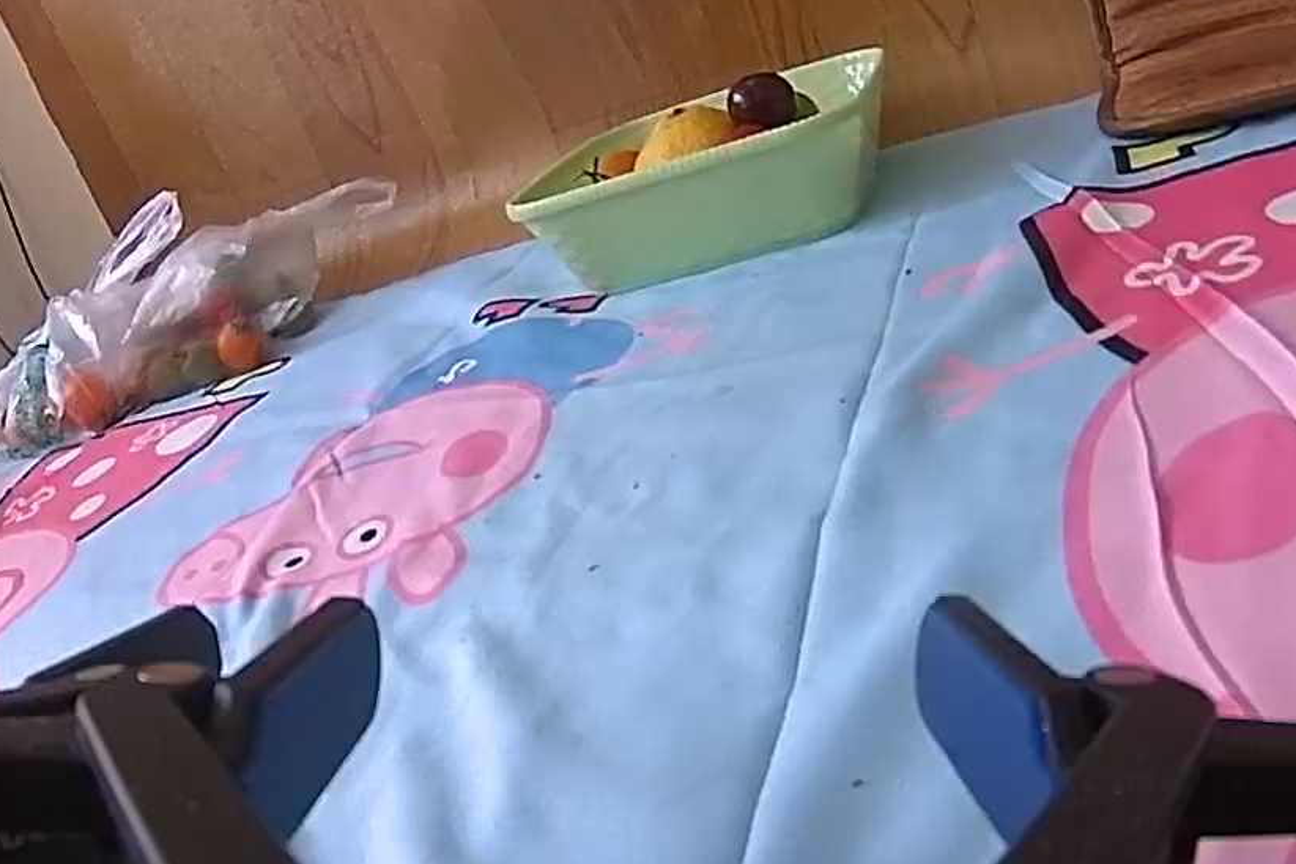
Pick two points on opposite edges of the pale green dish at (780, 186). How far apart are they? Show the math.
Actual size: about 15.0 cm
Opposite edges: (541, 238), (876, 129)
Apparent size = sqrt((876 - 541)^2 + (238 - 129)^2) = 352 px
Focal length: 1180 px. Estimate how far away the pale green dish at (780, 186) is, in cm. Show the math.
Depth = focal length * actual size / apparent size = 1180 * 15.0 / 352 = 50.3 cm
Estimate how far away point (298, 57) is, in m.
0.724
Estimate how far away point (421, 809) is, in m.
0.243
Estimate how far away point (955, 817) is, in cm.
18.7
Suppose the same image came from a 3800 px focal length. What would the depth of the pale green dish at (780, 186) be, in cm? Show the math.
Depth = focal length * actual size / apparent size = 3800 * 15.0 / 352 = 161.9 cm
